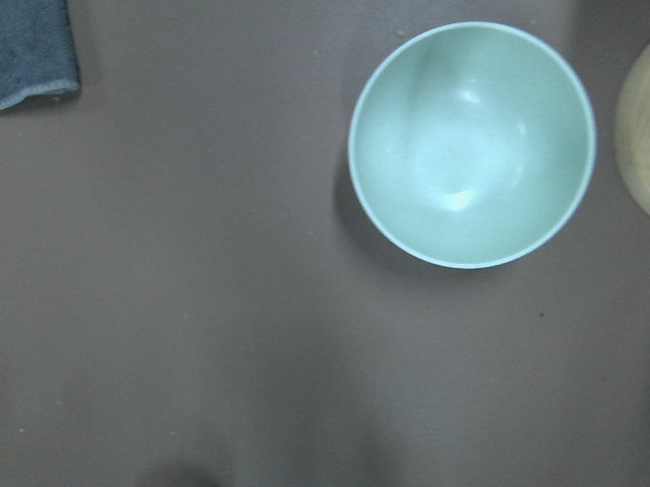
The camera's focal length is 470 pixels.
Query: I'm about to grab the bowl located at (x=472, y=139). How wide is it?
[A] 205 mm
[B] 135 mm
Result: B
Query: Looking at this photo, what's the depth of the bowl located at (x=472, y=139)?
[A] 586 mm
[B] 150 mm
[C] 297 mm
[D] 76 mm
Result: C
